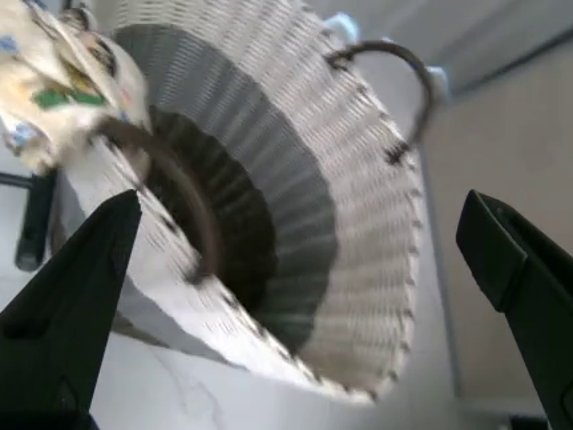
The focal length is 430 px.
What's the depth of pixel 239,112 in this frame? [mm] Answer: About 639 mm
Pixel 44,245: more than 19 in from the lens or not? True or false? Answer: True
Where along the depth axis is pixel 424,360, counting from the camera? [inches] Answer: About 41.6 in
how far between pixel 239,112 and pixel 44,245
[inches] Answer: About 14.7 in
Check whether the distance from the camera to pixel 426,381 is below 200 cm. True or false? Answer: True
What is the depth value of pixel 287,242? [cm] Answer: About 68.6 cm
